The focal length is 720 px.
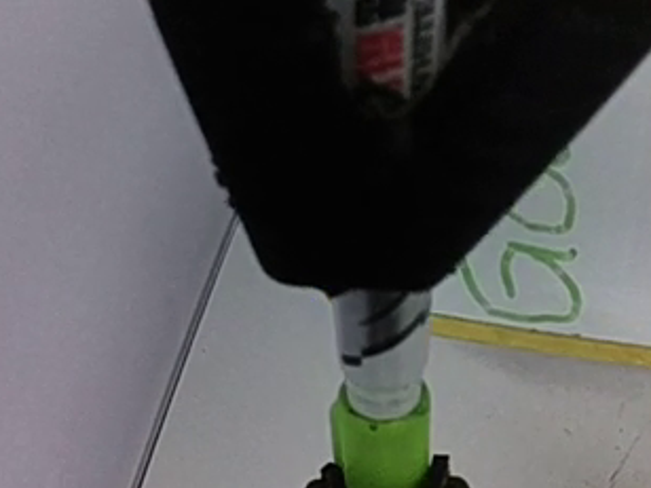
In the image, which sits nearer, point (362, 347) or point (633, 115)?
point (362, 347)

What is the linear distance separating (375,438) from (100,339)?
0.59 meters

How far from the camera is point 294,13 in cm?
4.0

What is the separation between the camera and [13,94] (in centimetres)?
53.7

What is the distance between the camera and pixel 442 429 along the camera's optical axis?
1.278ft

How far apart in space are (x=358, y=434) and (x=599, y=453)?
0.27 metres

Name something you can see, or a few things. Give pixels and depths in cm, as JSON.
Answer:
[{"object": "green cap", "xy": [385, 478], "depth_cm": 8.4}]

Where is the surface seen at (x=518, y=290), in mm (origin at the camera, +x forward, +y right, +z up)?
(192, 52, -13)

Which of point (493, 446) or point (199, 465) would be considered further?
point (199, 465)

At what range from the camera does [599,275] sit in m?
0.20

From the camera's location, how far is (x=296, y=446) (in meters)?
0.49

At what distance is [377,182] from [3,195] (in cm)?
57.3

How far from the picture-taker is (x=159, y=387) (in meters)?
0.68

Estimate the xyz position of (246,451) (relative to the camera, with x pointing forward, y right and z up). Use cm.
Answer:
(53.1, -6.1, -15.7)

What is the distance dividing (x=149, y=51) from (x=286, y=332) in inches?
10.33

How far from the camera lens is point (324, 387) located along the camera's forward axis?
0.48 m

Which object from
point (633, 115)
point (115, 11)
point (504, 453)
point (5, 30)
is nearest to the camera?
point (633, 115)

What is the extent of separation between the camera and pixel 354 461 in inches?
3.32
